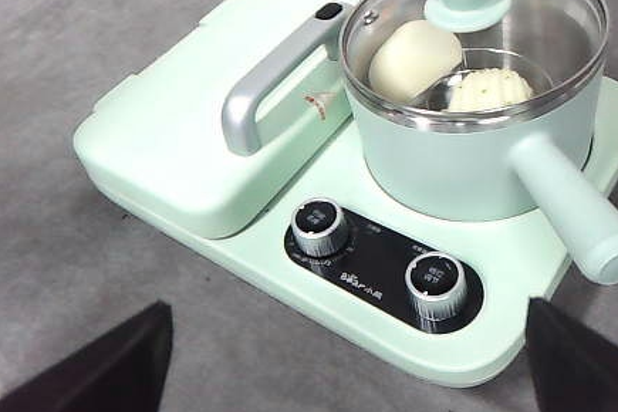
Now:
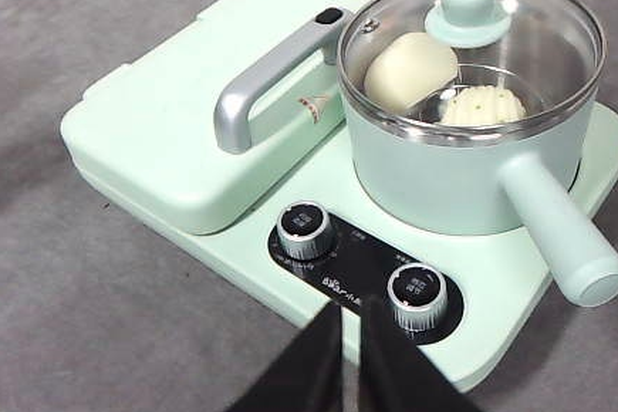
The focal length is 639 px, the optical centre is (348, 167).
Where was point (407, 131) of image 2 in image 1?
[414, 120]
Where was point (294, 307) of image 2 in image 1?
[315, 304]
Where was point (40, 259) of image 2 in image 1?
[63, 273]
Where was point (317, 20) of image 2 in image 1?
[317, 16]
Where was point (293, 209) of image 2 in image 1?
[306, 207]
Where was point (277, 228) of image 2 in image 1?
[292, 226]
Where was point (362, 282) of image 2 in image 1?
[380, 274]
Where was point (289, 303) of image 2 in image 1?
[308, 300]
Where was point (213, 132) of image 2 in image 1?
[222, 136]
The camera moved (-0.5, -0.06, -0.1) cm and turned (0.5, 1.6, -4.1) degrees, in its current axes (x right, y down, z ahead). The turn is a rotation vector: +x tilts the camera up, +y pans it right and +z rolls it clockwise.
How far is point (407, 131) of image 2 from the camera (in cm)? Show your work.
Match in image 1: (414, 120)
Lens distortion: small
Corrected for the turn = (414, 120) rotated by (-0.5, -1.6, 4.1) degrees = (399, 130)
Parallax in x = 399 - 407 = -8 px, too small to triangulate
Depth ≈ 35.2 cm
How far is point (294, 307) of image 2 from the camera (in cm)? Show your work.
Match in image 1: (315, 304)
Lens distortion: small
Corrected for the turn = (315, 304) rotated by (-0.5, -1.6, 4.1) degrees = (287, 307)
Parallax in x = 287 - 294 = -7 px, too small to triangulate
Depth ≈ 37.9 cm
